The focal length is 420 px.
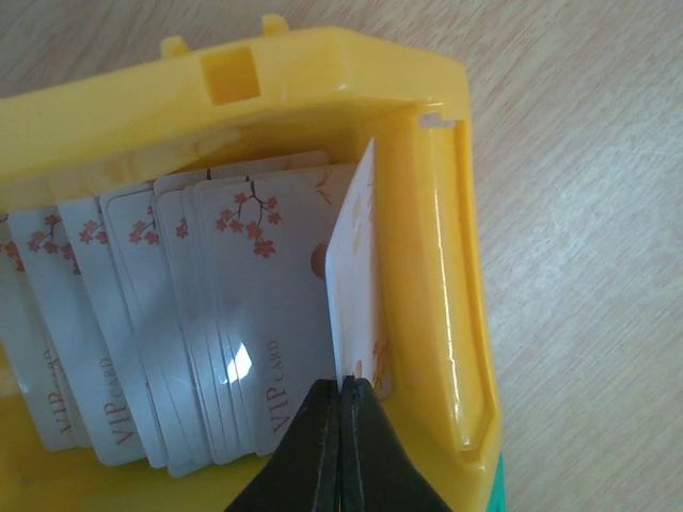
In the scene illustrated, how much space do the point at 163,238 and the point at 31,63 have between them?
6.6 cm

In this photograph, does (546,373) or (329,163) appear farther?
(546,373)

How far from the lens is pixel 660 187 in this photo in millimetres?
159

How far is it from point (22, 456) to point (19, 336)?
0.043 m

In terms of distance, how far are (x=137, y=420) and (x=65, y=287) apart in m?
0.046

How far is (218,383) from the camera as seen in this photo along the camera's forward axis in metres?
0.126

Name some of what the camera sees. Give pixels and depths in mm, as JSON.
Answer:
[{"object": "white card", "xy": [358, 277], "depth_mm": 107}, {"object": "yellow bin", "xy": [448, 267], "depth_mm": 106}]

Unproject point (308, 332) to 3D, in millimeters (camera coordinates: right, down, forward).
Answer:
(-9, 24, 125)

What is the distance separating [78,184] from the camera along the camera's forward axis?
0.096 m

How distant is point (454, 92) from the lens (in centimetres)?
10.0

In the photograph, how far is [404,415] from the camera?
12.7 cm

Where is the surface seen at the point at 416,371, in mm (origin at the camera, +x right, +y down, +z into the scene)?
(23, 34, 120)

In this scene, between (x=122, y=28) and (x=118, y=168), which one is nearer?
(x=118, y=168)

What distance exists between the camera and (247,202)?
114 mm

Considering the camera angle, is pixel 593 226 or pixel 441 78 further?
pixel 593 226

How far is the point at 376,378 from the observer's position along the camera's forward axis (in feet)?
0.419

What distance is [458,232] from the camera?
10.7 centimetres
